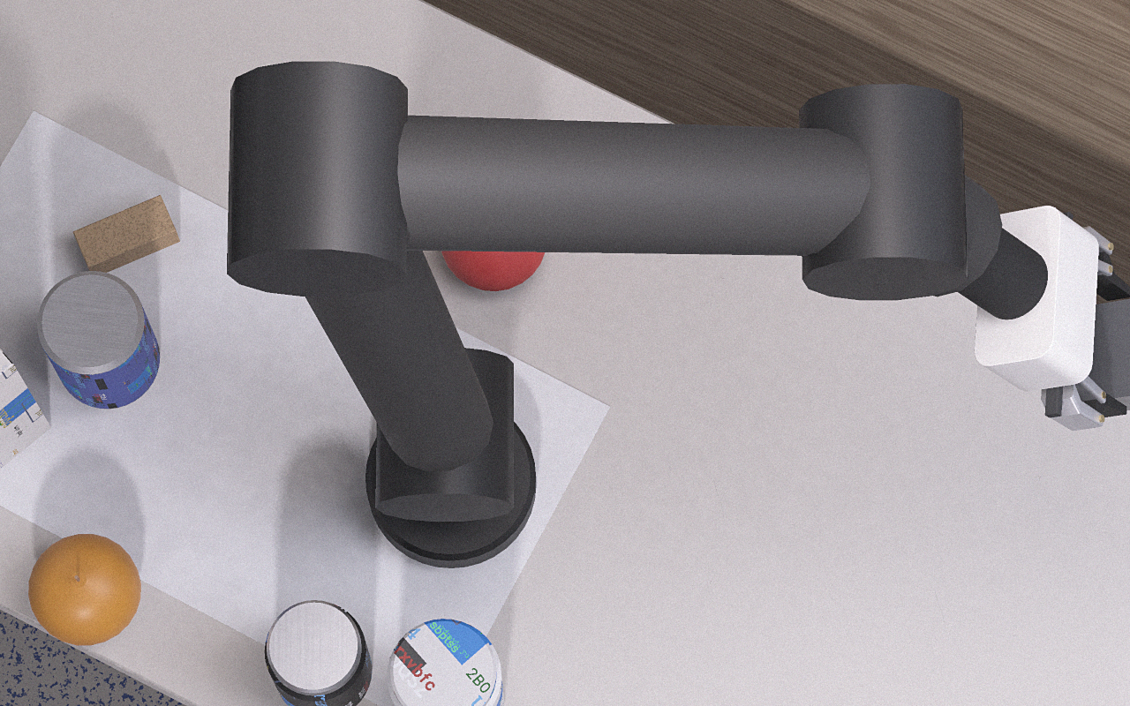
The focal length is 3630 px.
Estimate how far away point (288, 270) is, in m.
1.847
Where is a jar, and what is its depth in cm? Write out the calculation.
Location: (318, 656)
Opposite edges: (265, 653), (368, 653)
Span in the image = 368 − 265 = 103 px
True span ≈ 7.1 cm
Depth = focal length × true span ÷ span in the image = 3630 × 7.1 ÷ 103 = 250.2 cm
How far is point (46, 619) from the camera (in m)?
2.503
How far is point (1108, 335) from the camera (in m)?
2.194
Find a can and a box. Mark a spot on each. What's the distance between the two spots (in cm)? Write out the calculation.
Can: at (99, 339), depth ≈ 249.5 cm
Box: at (126, 236), depth ≈ 259.7 cm
Difference across the image ≈ 7.5 cm
Depth difference = 259.7 − 249.5 = 10.2 cm
Straight-line distance = √(difference across the image² + depth difference²) = √(7.5² + 10.2²) = 12.7 cm
